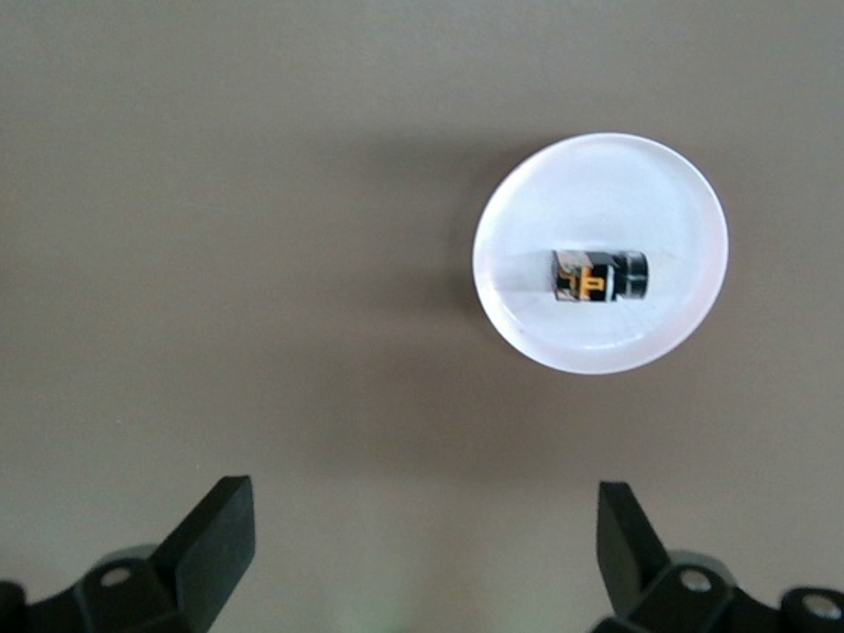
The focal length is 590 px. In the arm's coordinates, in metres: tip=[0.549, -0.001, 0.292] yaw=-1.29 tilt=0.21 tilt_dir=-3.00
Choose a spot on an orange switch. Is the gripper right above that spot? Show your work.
Orange switch: pixel (600, 277)
Going straight down, the gripper lands at: (462, 234)
Gap right in the image ≈ 0.099 m
Gap up in the image ≈ -0.022 m
Image right, in the arm's axes = (cos(yaw), sin(yaw)) = (cos(-1.29), sin(-1.29)) = (0.277, -0.961)
Image up, in the arm's axes = (-sin(yaw), cos(yaw)) = (0.961, 0.277)
Move = gap right × image right + gap up × image up = 0.099 × (0.277, -0.961) + (-0.022) × (0.961, 0.277) = (0.006, -0.101) m
Target = tip + move = (0.549, -0.001) + (0.006, -0.101) = (0.555, -0.102) m
Distance to move = √(0.006² + (-0.101)²) = 0.101 m
Lined up (within 0.02 m)? 0.101 ≥ 0.02, so no
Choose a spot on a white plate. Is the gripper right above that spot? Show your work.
White plate: pixel (648, 187)
Going straight down, the gripper lands at: (462, 234)
Gap right in the image ≈ 0.135 m
Gap up in the image ≈ 0.036 m
Image right, in the arm's axes = (cos(yaw), sin(yaw)) = (cos(-1.29), sin(-1.29)) = (0.277, -0.961)
Image up, in the arm's axes = (-sin(yaw), cos(yaw)) = (0.961, 0.277)
Move = gap right × image right + gap up × image up = 0.135 × (0.277, -0.961) + 0.036 × (0.961, 0.277) = (0.072, -0.120) m
Target = tip + move = (0.549, -0.001) + (0.072, -0.120) = (0.621, -0.121) m
Distance to move = √(0.072² + (-0.120)²) = 0.140 m
Lined up (within 0.02 m)? 0.140 ≥ 0.02, so no
